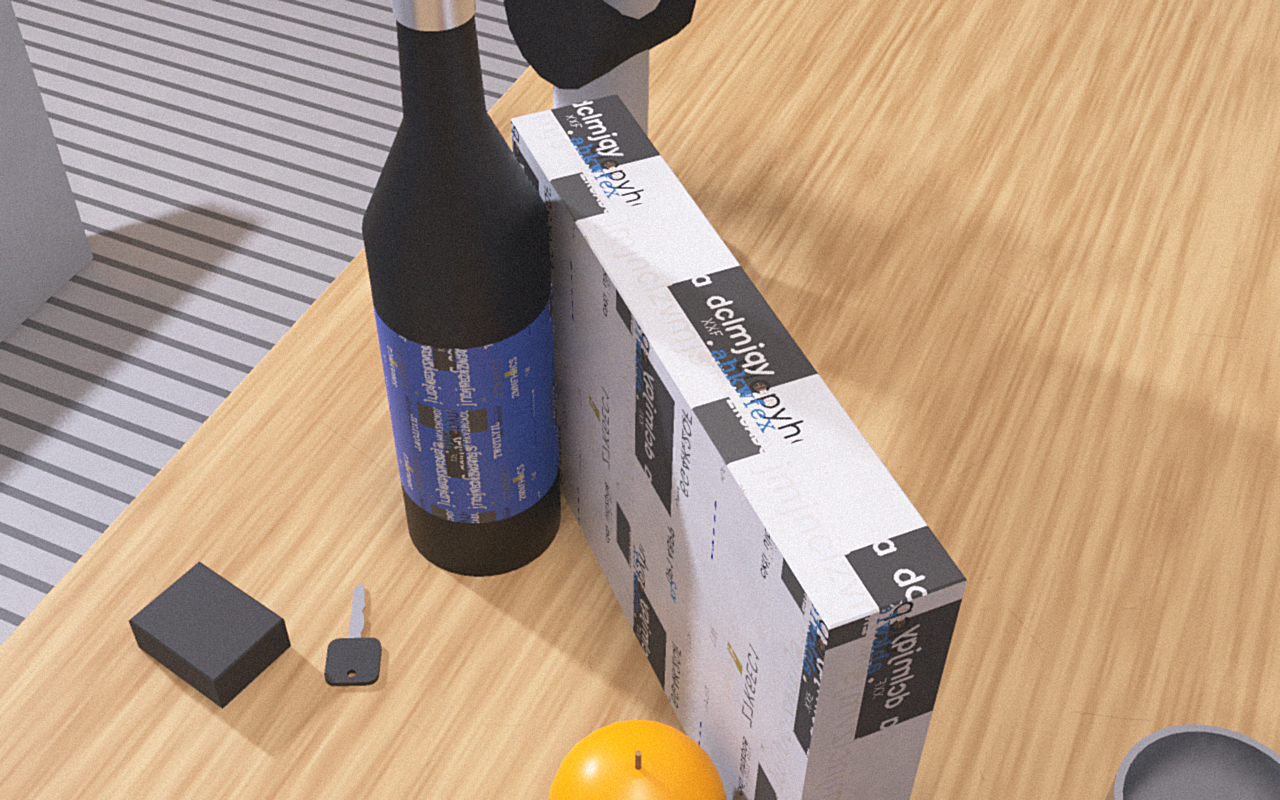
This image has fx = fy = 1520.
the box located at (x=730, y=486) depth estimate = 51.8 cm.
the bottle located at (x=463, y=310)/pixel (x=526, y=536) closer to camera = The bottle located at (x=463, y=310).
the key located at (x=354, y=651) depth from viewpoint = 69.3 cm.
camera range to the block located at (x=210, y=634) = 67.6 cm.
